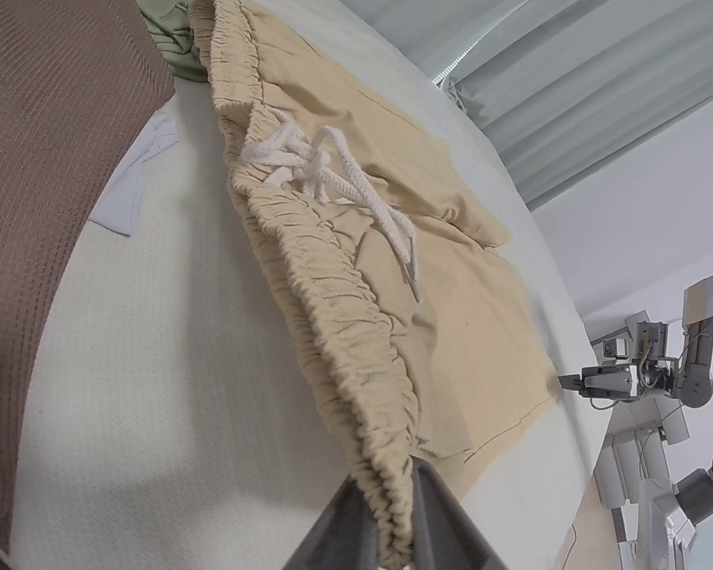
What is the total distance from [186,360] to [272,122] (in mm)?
122

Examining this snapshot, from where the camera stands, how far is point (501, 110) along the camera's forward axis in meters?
1.33

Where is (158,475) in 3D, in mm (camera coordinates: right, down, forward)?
(-70, 64, 82)

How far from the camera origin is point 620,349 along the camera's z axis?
13.87 inches

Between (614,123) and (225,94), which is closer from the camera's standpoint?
(225,94)

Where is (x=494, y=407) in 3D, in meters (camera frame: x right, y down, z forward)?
(0.120, 0.108, 0.233)

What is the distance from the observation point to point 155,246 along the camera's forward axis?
0.12 metres

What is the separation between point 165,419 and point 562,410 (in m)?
0.49

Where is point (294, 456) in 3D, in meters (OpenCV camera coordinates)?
(-0.028, 0.073, 0.117)

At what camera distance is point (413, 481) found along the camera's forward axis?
69mm

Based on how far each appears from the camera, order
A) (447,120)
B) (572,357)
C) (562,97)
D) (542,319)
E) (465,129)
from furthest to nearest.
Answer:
(562,97) → (465,129) → (447,120) → (572,357) → (542,319)

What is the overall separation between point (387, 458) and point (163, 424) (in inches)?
3.23

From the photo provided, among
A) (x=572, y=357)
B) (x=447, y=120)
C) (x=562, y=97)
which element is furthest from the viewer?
(x=562, y=97)

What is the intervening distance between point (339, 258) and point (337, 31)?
24.77 inches

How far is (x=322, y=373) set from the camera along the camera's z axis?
80mm

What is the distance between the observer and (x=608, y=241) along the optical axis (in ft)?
5.39

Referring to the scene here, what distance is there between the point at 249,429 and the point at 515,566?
0.787 ft

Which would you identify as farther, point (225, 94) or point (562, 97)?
point (562, 97)

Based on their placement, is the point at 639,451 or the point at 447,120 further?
the point at 639,451

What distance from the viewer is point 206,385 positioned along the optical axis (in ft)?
0.36

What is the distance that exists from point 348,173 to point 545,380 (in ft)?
1.28

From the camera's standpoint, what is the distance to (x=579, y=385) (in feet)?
1.24

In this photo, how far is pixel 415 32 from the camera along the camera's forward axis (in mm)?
979
